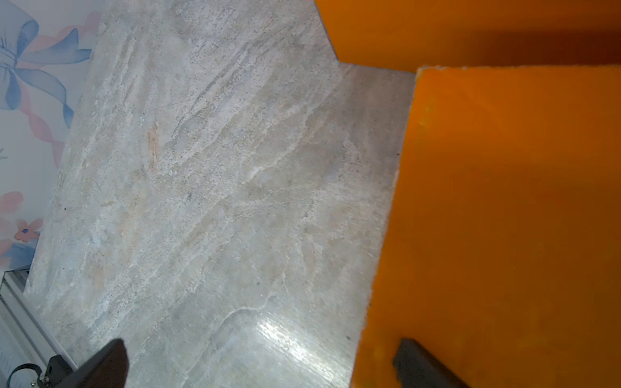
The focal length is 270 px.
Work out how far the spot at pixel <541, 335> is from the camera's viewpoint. 3.7 inches.
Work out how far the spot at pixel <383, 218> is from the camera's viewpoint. 8.9 inches.
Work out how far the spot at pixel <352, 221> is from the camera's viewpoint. 9.2 inches.
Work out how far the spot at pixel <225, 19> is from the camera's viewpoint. 11.9 inches.
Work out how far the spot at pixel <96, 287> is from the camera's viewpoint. 12.7 inches.
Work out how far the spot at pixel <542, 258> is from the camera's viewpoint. 3.9 inches.
